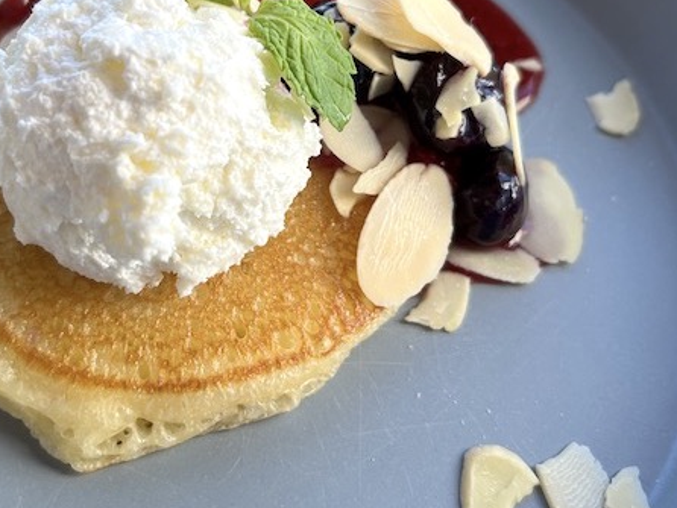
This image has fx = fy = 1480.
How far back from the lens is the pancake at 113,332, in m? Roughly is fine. 0.23 meters
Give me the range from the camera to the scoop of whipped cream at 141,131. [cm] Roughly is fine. 22 centimeters
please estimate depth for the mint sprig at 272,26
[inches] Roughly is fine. 9 inches
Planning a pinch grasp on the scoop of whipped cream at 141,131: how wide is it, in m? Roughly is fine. 0.05 meters
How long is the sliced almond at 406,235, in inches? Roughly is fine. 1 inch
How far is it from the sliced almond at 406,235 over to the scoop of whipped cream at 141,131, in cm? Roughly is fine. 5 centimeters
